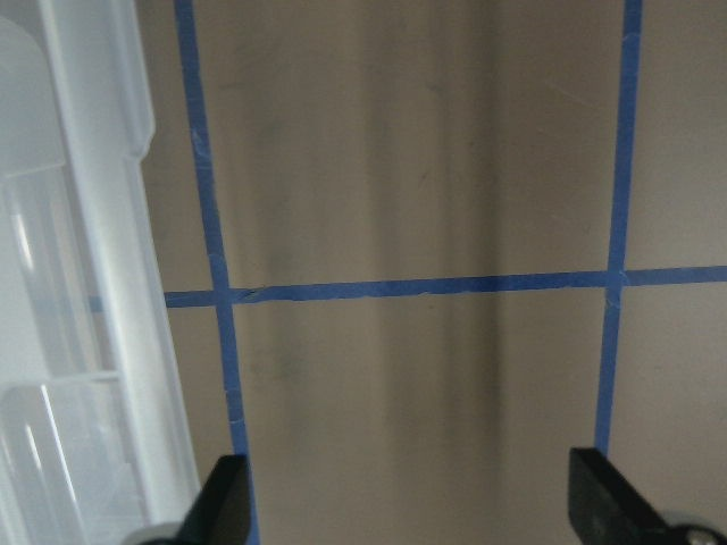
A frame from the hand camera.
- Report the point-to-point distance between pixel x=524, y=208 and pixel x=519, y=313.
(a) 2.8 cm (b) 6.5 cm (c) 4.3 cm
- b
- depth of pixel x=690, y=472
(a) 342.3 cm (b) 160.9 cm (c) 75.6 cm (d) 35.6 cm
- d
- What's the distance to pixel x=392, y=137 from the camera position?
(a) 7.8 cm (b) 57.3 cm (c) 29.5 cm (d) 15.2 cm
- c
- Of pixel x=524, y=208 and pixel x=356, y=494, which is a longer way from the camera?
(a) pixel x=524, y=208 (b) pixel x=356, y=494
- b
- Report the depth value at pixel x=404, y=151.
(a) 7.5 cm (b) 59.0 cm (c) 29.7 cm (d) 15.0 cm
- c
